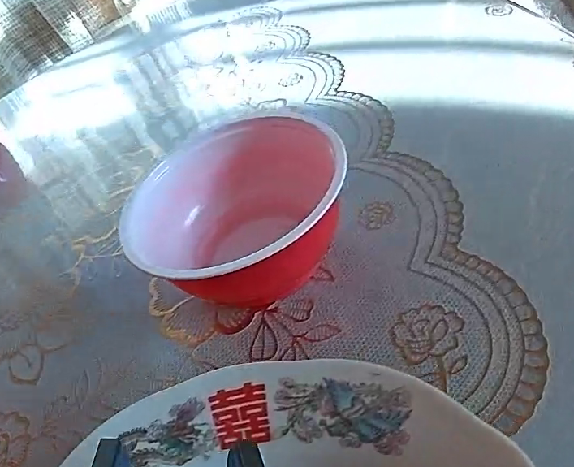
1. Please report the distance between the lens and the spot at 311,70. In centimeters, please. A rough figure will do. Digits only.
41
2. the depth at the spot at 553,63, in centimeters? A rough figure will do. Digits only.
33
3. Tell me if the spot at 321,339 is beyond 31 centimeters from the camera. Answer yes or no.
no
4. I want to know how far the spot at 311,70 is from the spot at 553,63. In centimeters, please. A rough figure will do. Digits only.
20
